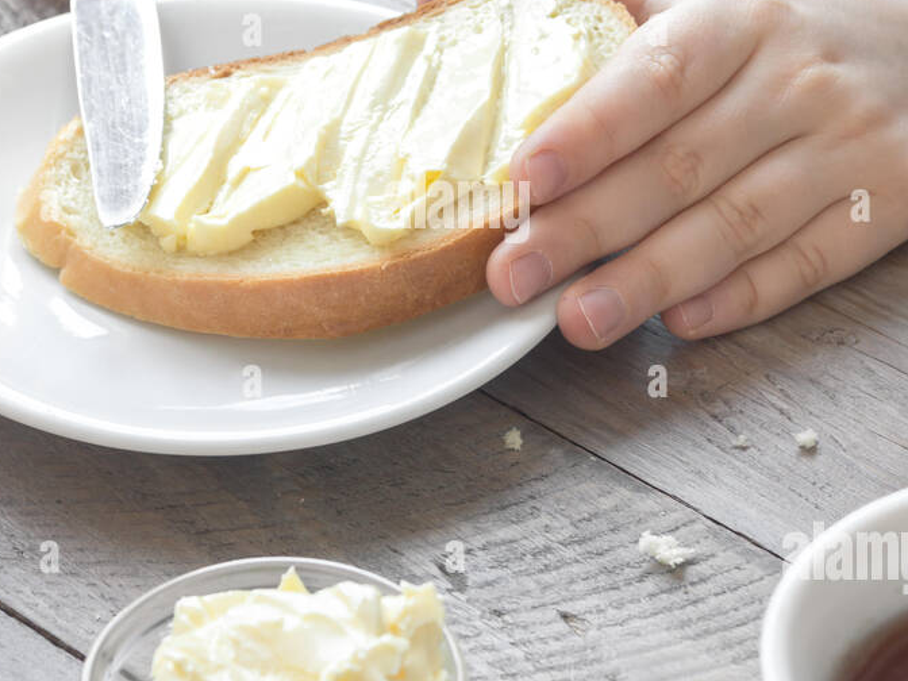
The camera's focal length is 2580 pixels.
Can you tell me whether the surface at (x=823, y=383) or the surface at (x=323, y=643) is closer to the camera? Reply in plain English. Answer: In the depth comparison of the surface at (x=823, y=383) and the surface at (x=323, y=643), the closer one is the surface at (x=323, y=643).
How far from the camera would you say the toast seen at (x=304, y=249) is? Reply in plain English. Answer: From where the picture was taken, the toast seen at (x=304, y=249) is about 55.7 cm away.
Tell me if the butter knife seen at (x=116, y=77) is nearer to the camera than 30 cm. Answer: No.
Let me know the depth of the surface at (x=345, y=106). Reply in plain English. Answer: Along the camera's viewing axis, the surface at (x=345, y=106) is 58.1 cm out.
What's the range from the camera to the surface at (x=66, y=134)? Reply in plain English. Answer: The distance from the camera to the surface at (x=66, y=134) is 58.8 cm.
